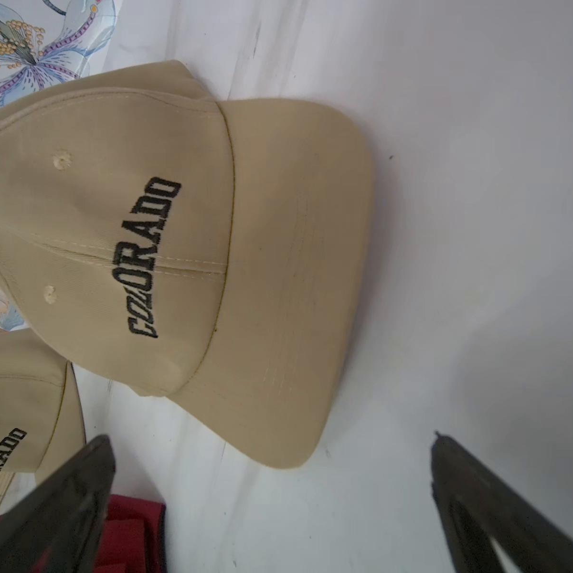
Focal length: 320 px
### Give the end-effector-frame move to the tan cap near <164, 217>, all three parts.
A. 5 centimeters to the left, then 4 centimeters up, then 8 centimeters forward
B. 5 centimeters to the right, then 4 centimeters down, then 8 centimeters forward
C. 5 centimeters to the right, then 4 centimeters up, then 8 centimeters forward
D. 5 centimeters to the left, then 4 centimeters down, then 8 centimeters forward
A.

